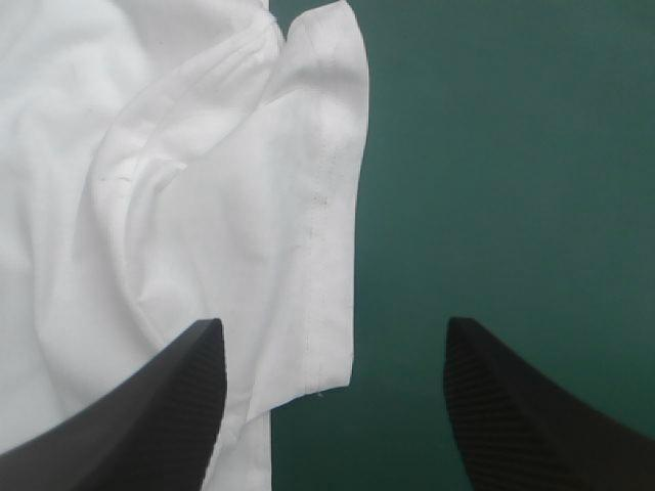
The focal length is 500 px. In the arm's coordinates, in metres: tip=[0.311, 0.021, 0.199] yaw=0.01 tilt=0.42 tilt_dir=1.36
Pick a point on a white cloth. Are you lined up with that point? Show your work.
White cloth: pixel (182, 145)
Where the gripper would land: (303, 300)
Gap right in the picture ≈ -0.055 m
Gap up in the picture ≈ 0.070 m
Picture right, in the arm's axes = (cos(yaw), sin(yaw)) = (cos(0.01), sin(0.01)) = (1.000, 0.010)
Picture up, in the arm's axes = (-sin(yaw), cos(yaw)) = (-0.010, 1.000)
Move = gap right * picture right + gap up * picture up = -0.055 * (1.000, 0.010) + 0.070 * (-0.010, 1.000) = (-0.056, 0.069) m
Goal = tip + move = (0.311, 0.021) + (-0.056, 0.069) = (0.255, 0.090) m
Length of the move = sqrt((-0.056)^2 + 0.069^2) = 0.089 m
Lined up (within 0.02 m)? 0.089 >= 0.02, so no
